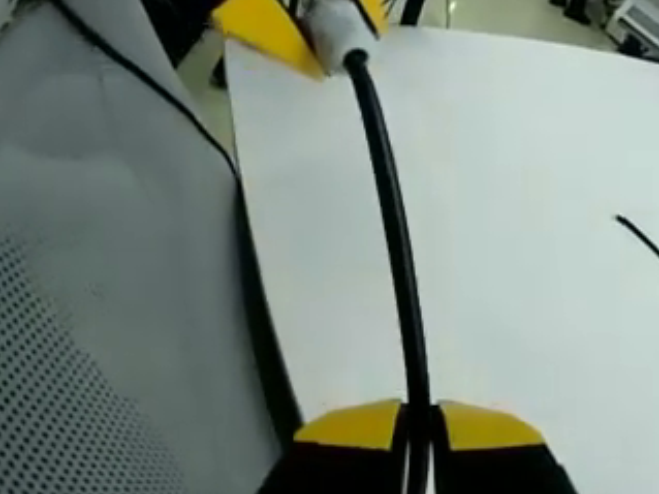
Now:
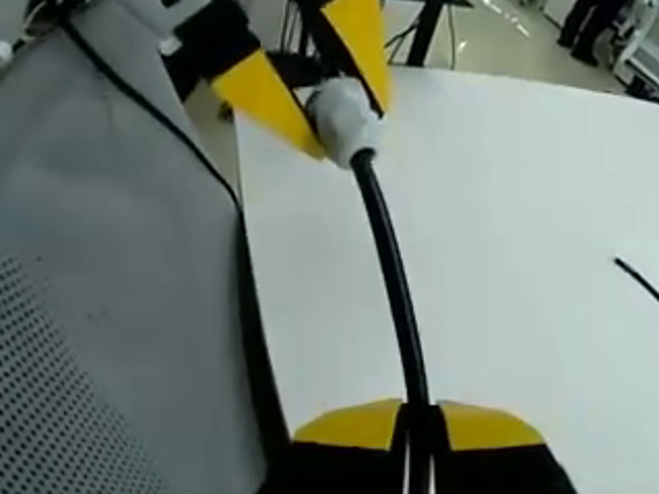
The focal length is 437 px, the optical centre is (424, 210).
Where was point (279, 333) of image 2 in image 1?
[283, 297]
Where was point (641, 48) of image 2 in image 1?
[634, 7]
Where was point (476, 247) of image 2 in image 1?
[477, 204]
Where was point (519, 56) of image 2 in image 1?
[512, 16]
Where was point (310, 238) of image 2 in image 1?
[311, 200]
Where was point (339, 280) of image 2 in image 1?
[341, 240]
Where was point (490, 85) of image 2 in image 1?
[486, 43]
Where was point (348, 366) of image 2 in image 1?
[353, 328]
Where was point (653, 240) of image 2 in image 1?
[653, 198]
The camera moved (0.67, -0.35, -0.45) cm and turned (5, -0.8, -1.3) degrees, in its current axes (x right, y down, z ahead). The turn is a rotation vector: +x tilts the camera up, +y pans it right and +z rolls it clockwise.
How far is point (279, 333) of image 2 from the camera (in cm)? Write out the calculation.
In image 1: (283, 297)
Lens distortion: too large to triangulate
Depth: about 31.4 cm
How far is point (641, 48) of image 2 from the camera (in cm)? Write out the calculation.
In image 1: (634, 7)
Lens distortion: too large to triangulate
Depth: about 245.8 cm
